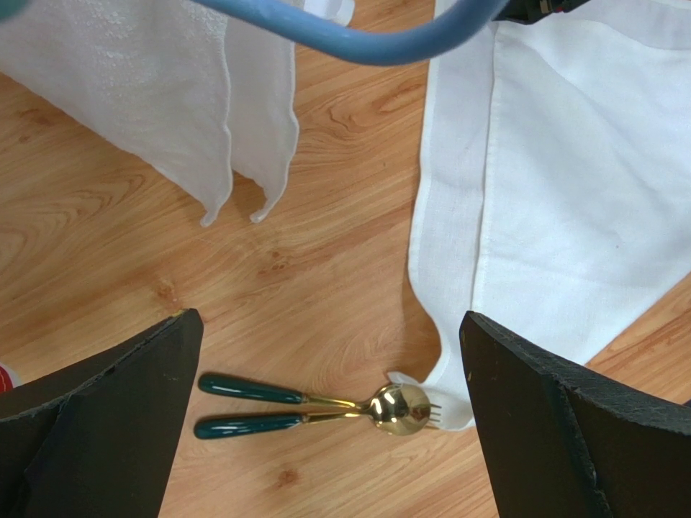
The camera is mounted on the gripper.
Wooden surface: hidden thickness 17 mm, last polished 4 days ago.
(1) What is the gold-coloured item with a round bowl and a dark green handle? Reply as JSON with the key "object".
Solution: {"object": "spoon"}
(2) depth from camera for the utensils @ 399,410
Answer in a sentence.
Solution: The camera is separated from the utensils @ 399,410 by 38.5 centimetres.
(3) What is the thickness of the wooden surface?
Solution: The wooden surface is 17 mm thick.
(4) how far between the utensils @ 399,410 and the spot at 388,445
Answer in a sentence.
Solution: The distance from the utensils @ 399,410 to the spot at 388,445 is 3.0 centimetres.
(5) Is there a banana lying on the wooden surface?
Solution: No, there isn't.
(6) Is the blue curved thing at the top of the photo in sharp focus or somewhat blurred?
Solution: It is somewhat blurred.
